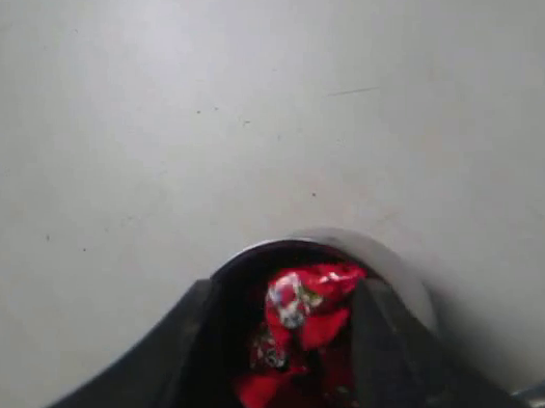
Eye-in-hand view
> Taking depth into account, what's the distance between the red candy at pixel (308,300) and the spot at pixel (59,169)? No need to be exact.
Approx. 7in.
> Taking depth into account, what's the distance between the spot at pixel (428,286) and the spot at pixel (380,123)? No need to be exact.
Approx. 3in.
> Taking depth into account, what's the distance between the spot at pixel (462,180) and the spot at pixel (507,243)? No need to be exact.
Approx. 1in.
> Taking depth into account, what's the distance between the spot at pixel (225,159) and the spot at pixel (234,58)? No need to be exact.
Approx. 2in.
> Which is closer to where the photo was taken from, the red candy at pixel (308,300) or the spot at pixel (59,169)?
The red candy at pixel (308,300).
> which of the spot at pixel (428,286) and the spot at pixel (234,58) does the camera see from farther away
The spot at pixel (234,58).
